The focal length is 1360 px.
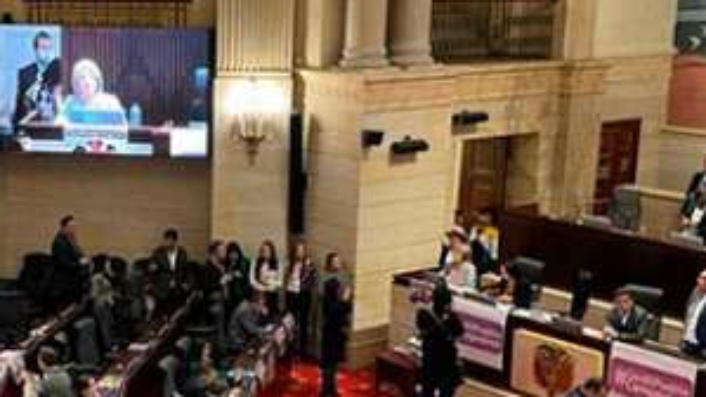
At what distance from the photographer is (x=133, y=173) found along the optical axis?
19015 millimetres

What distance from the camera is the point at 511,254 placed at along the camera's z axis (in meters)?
19.8

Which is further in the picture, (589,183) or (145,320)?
(589,183)

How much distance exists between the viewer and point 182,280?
17424 mm

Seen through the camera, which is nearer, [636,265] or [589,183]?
[636,265]

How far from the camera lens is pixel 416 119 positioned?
18.5 m

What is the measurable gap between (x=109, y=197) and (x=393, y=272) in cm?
412

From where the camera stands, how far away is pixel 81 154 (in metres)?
18.6

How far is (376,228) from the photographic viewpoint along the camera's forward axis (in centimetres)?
1817

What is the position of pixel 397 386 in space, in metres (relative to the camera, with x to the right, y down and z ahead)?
(0.54, 2.27, 16.60)

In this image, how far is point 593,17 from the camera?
847 inches

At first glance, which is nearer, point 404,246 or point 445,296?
point 445,296

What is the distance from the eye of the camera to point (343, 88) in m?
17.9

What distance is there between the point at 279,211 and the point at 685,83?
8.14 meters

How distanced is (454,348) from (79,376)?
4051 mm

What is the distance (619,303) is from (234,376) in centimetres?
409

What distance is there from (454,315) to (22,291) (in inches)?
236

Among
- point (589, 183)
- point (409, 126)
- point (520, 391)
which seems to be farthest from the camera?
point (589, 183)

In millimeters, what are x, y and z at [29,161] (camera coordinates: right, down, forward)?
(-4552, -541, 18974)

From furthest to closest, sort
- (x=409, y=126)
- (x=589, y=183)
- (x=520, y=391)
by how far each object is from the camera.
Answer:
1. (x=589, y=183)
2. (x=409, y=126)
3. (x=520, y=391)

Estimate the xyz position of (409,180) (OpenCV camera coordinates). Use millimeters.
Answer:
(733, -226, 18545)

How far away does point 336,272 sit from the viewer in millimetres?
16882

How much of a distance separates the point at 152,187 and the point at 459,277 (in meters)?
4.86
